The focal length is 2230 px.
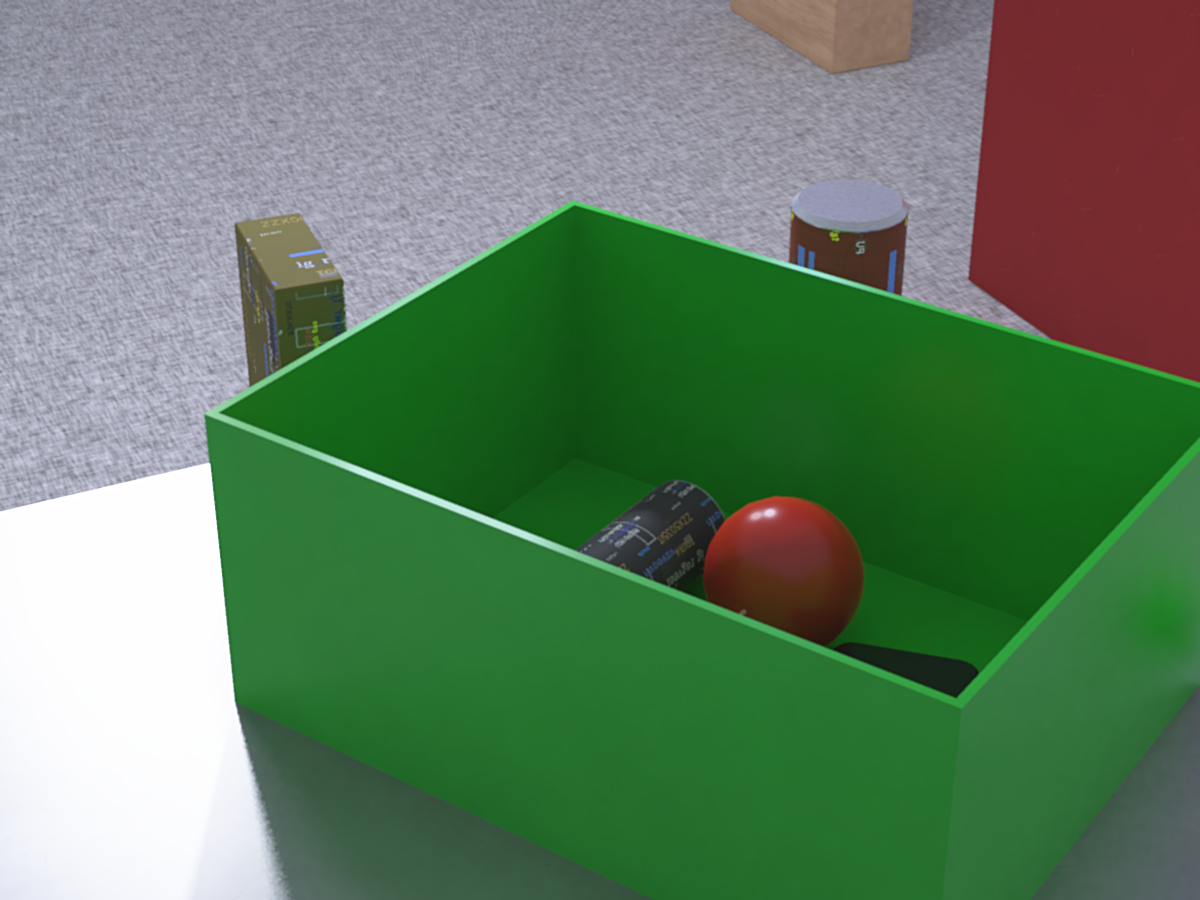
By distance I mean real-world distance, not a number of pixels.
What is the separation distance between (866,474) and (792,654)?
1.106ft

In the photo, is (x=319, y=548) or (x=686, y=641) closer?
(x=686, y=641)

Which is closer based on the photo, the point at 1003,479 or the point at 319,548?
the point at 319,548

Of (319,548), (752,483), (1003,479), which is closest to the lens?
(319,548)

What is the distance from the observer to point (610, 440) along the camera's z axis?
1.32 meters

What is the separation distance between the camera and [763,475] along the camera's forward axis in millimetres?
1267

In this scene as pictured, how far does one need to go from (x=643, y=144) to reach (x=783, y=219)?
394mm

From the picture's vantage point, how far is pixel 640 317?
1270 mm

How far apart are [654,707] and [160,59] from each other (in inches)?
143.09

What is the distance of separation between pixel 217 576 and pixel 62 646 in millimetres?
99

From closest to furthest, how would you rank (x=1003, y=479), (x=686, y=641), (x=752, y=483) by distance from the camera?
(x=686, y=641) → (x=1003, y=479) → (x=752, y=483)

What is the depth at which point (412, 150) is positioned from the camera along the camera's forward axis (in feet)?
13.07

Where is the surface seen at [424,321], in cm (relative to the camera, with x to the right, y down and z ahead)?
(-9.3, -6.8, 117.6)

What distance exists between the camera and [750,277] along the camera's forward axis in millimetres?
1212

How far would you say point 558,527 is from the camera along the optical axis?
4.203 feet

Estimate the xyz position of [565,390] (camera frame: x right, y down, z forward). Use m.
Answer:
(-0.020, -0.035, 1.315)

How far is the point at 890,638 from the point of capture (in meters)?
1.19

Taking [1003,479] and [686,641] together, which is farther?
[1003,479]

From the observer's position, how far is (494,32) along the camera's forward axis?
4505mm

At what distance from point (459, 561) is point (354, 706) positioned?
5.16 inches

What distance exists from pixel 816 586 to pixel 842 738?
225 mm

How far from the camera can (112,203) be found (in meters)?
3.79

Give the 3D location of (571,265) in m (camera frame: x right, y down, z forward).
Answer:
(-0.016, -0.106, 1.280)
